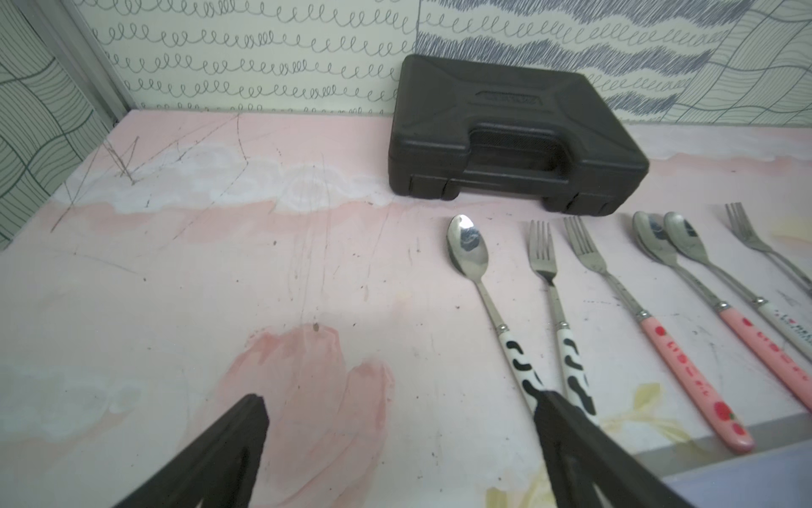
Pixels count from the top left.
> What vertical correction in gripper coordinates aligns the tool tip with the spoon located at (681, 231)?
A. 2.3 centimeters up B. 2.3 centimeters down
B
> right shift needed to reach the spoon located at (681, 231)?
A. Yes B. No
A
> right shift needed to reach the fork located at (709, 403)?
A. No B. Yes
B
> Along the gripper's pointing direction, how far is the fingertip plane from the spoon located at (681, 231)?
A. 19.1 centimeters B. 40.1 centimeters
A
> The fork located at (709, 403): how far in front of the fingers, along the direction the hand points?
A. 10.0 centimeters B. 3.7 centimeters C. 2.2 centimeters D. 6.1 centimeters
D
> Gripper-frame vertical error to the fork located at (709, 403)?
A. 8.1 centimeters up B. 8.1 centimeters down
B
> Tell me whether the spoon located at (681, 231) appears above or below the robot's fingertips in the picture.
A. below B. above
B
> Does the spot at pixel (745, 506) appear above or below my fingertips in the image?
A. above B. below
B
